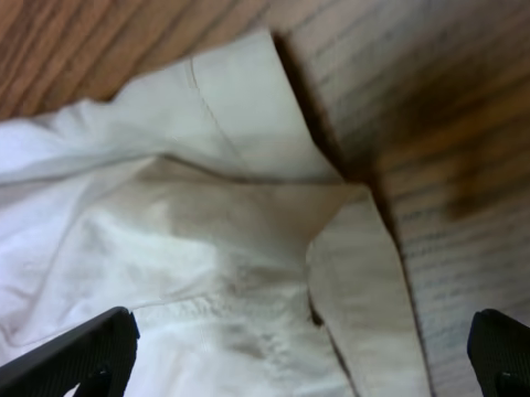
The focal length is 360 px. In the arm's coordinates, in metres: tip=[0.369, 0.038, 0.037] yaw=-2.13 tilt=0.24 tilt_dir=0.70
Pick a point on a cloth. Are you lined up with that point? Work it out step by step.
Cloth: pixel (157, 203)
Where the gripper would land: (330, 248)
Gap right in the picture ≈ -0.068 m
Gap up in the picture ≈ 0.014 m
Picture right, in the arm's axes = (cos(yaw), sin(yaw)) = (cos(-2.13), sin(-2.13)) = (-0.531, -0.848)
Picture up, in the arm's axes = (-sin(yaw), cos(yaw)) = (0.848, -0.531)
Move = gap right · picture right + gap up · picture up = -0.068 · (-0.531, -0.848) + 0.014 · (0.848, -0.531) = (0.048, 0.050) m
New position = tip + move = (0.369, 0.038) + (0.048, 0.050) = (0.417, 0.088) m
Distance to move = √(0.048² + 0.050²) = 0.069 m
Lined up (within 0.02 m)? 0.069 ≥ 0.02, so no
